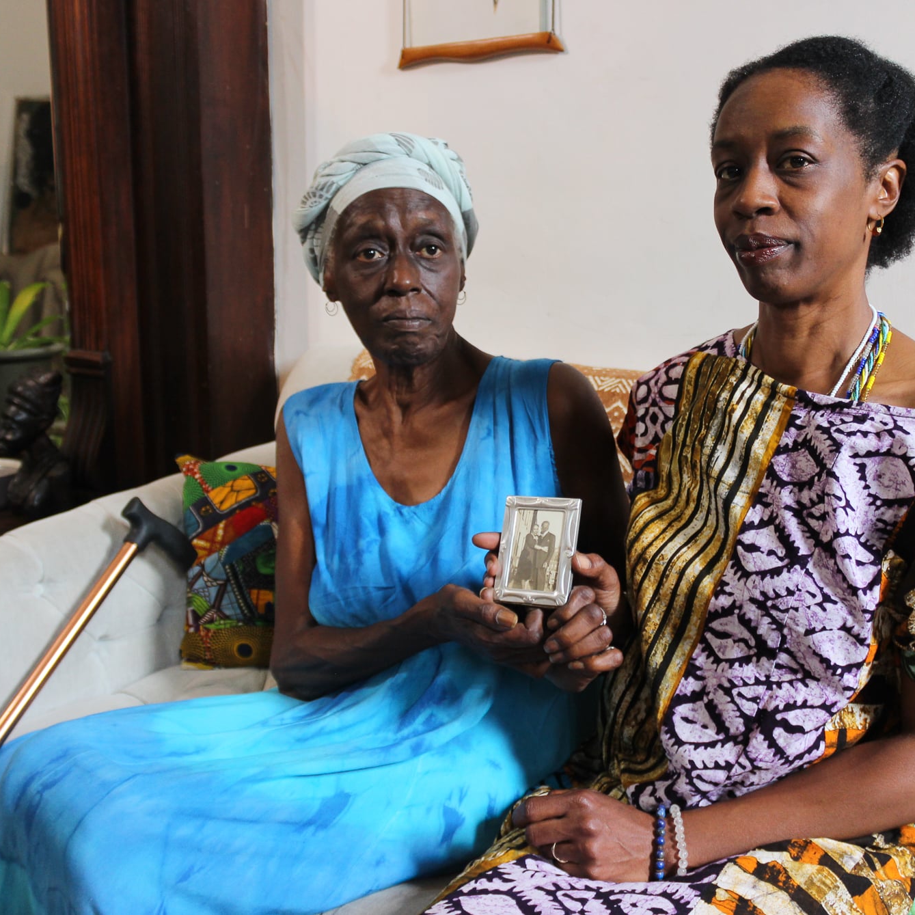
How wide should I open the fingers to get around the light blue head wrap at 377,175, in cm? 20.4
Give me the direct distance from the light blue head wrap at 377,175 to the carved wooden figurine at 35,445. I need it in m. 1.038
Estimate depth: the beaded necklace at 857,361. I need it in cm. 113.2
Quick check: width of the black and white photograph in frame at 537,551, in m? 0.068
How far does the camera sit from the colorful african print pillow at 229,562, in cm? 167.1
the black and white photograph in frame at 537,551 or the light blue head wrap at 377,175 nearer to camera black and white photograph in frame
